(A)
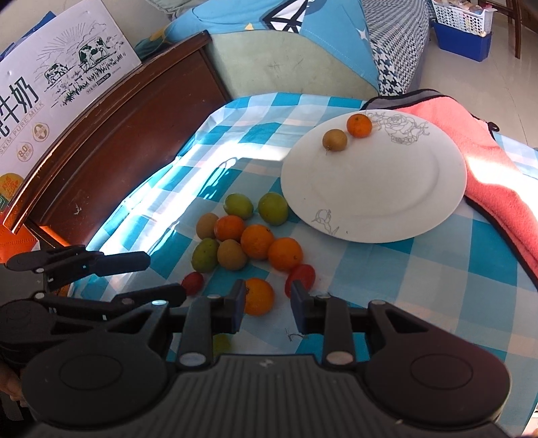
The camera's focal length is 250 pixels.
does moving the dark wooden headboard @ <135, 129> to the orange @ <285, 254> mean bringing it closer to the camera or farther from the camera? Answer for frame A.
closer

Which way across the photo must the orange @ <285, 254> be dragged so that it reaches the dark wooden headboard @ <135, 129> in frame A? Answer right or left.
left

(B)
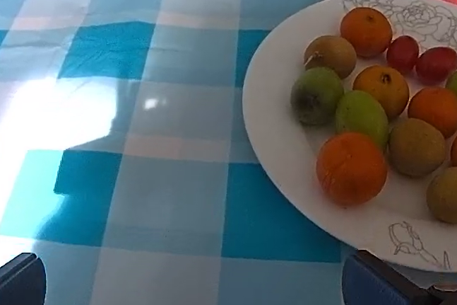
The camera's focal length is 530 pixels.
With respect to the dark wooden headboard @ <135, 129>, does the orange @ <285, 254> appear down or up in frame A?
down

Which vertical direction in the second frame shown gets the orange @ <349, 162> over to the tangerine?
up

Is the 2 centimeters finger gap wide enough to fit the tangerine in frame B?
no

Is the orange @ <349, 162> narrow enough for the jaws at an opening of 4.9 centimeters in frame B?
yes

